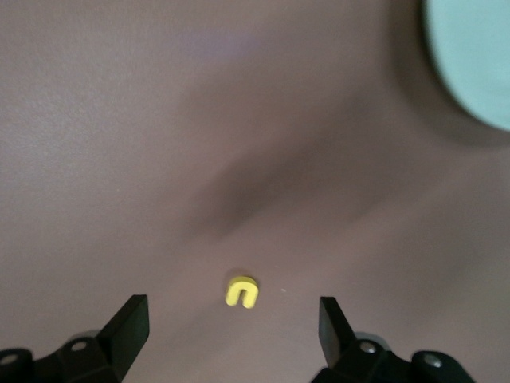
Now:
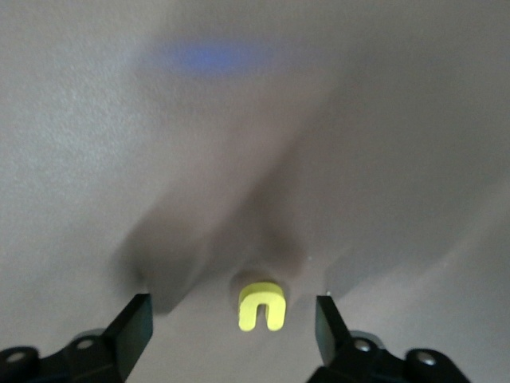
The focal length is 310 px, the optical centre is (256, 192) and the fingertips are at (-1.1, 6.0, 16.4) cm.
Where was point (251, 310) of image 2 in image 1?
[236, 293]
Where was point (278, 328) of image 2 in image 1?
[250, 307]
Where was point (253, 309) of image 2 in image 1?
[237, 292]
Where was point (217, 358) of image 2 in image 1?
[206, 322]
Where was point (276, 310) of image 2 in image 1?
[251, 295]
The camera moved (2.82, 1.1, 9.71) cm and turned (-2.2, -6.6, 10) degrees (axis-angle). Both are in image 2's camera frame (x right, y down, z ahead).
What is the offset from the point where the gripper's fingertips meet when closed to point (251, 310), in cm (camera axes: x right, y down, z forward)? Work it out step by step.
Match in image 1: (236, 293)
Lens distortion: small
Corrected for the turn = (236, 293) rotated by (2.2, 6.6, -10) degrees = (288, 279)
Disparity in x = 288 - 251 = 37 px
Pixels from centre = 288 - 256 = 32 px
Depth = (focal length * move right - pixels from centre * move ahead) / disparity = (310 * 2.82 - 32 * 9.71) / 37 = (874.2 - 310.72) / 37 = 563.48 / 37 = 15.2 cm
Right of the camera = (x - centre x) * depth / focal length = (251 - 256) * 15.2 / 310 = -0.2 cm
Down from the camera = (y - centre y) * depth / focal length = (310 - 192) * 15.2 / 310 = 5.8 cm
From the fingertips = (right, down, depth) - fingertips = (-0.2, 5.8, 15.2) - (-1.1, 6.0, 16.4) = (0.9, -0.2, -1.2) cm
If I closed now, would that point be between the fingertips? yes
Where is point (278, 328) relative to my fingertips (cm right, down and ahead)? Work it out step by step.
Match in image 1: (250, 307)
Lens distortion: small
Corrected for the turn = (250, 307) rotated by (2.2, 6.6, -10) degrees = (304, 291)
Disparity in y = 291 - 328 = -37 px
Pixels from centre = 291 - 192 = 99 px
Depth = (focal length * move down - pixels from centre * move ahead) / disparity = (310 * 1.1 - 99 * 9.71) / (-37) = (341 - 961.29) / (-37) = -620.29 / (-37) = 16.8 cm
Right of the camera = (x - centre x) * depth / focal length = (278 - 256) * 16.8 / 310 = 1.2 cm
Down from the camera = (y - centre y) * depth / focal length = (328 - 192) * 16.8 / 310 = 7.4 cm
From the fingertips = (right, down, depth) - fingertips = (1.2, 7.4, 16.8) - (-1.1, 6.0, 16.4) = (2.3, 1.4, 0.4) cm
If I closed now, would that point be between the fingertips? maybe
